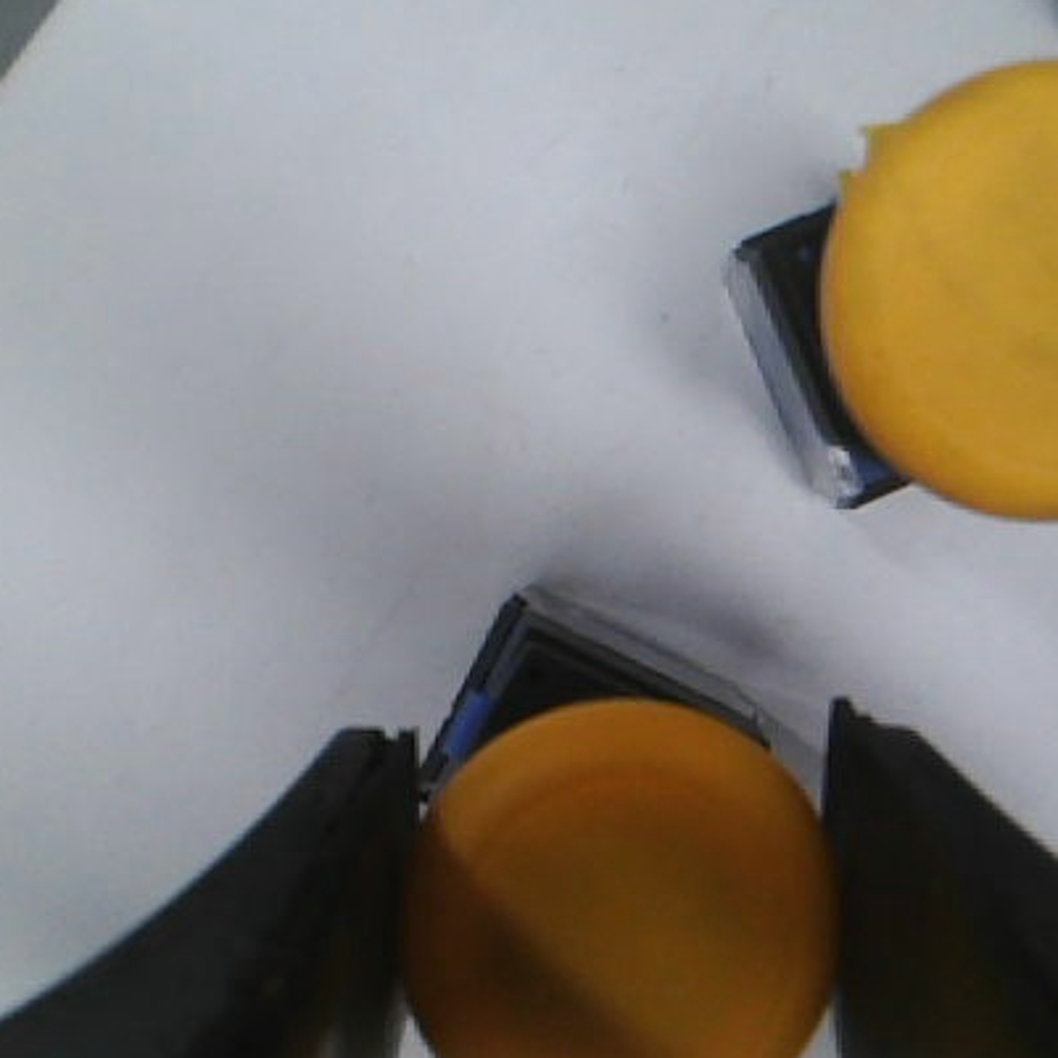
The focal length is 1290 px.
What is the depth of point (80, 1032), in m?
0.07
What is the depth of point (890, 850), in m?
0.11
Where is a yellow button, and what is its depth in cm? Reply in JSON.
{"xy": [1051, 275], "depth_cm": 10.7}
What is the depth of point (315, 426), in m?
0.18
